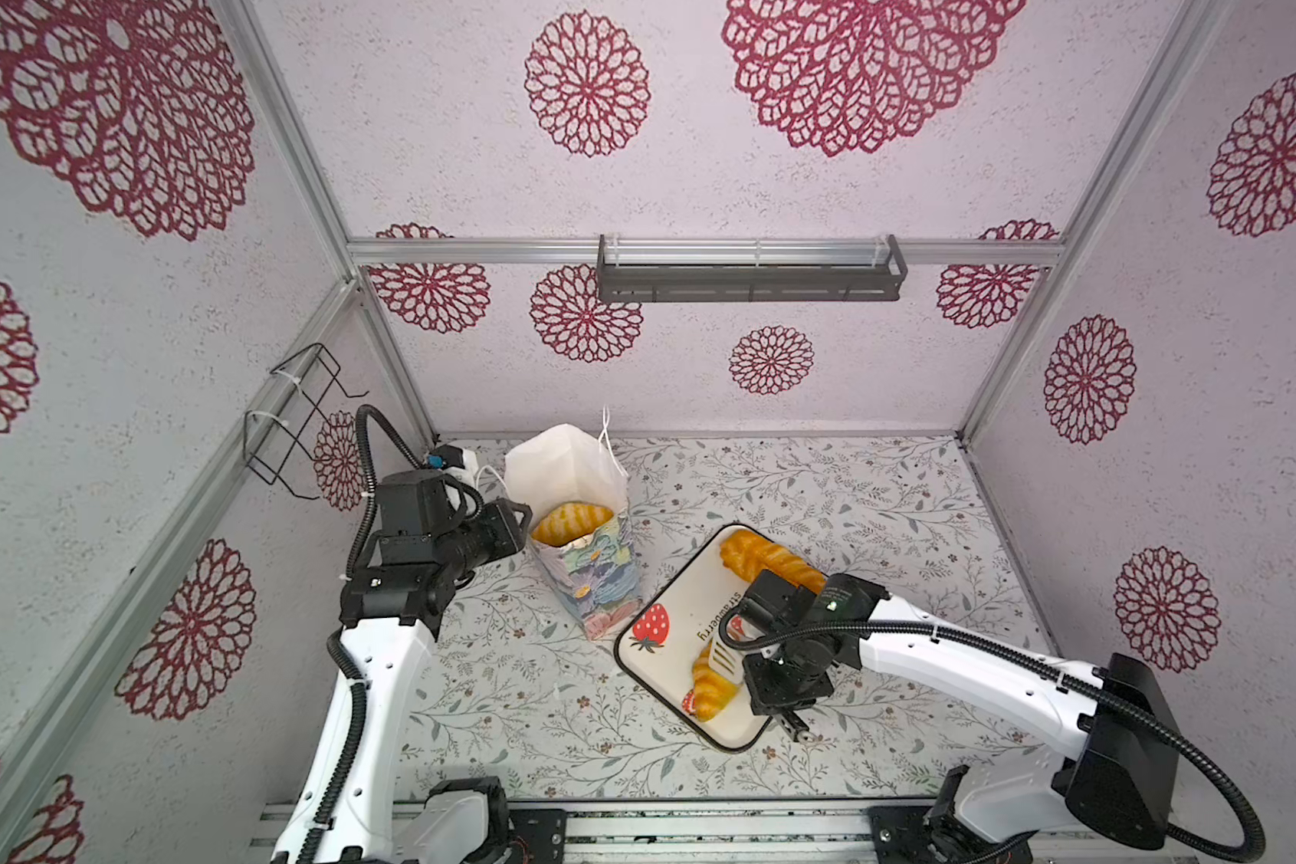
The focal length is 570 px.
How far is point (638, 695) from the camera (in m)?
0.888
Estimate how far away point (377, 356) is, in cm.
107.8
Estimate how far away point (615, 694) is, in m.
0.885
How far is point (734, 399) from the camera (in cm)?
122.4
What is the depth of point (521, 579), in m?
1.020
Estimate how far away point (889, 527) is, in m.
1.089
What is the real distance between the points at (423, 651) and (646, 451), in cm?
76.4
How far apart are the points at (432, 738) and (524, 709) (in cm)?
13.6
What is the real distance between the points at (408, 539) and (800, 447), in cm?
87.3
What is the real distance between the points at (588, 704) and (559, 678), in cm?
6.5
